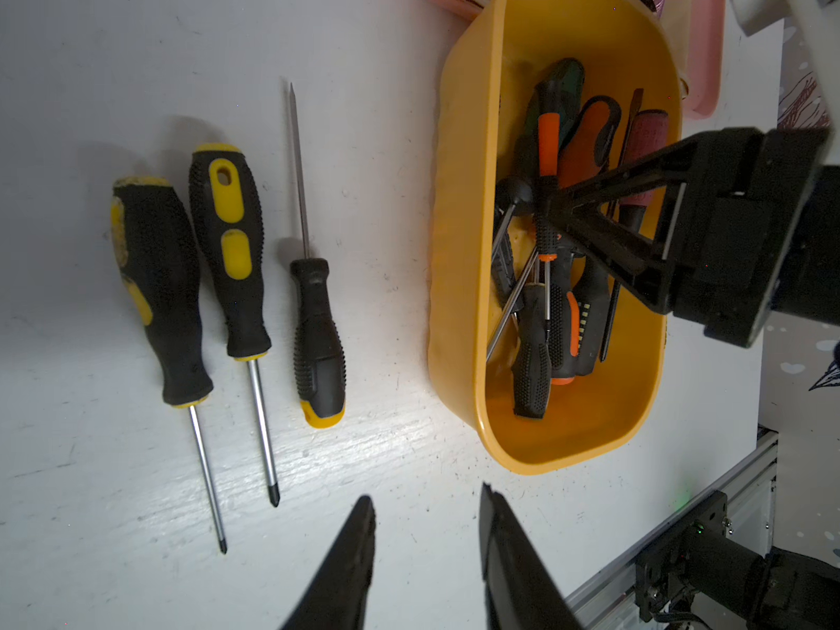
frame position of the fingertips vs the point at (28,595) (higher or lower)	higher
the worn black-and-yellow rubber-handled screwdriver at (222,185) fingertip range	13 cm
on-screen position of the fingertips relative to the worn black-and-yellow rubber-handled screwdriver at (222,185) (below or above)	below
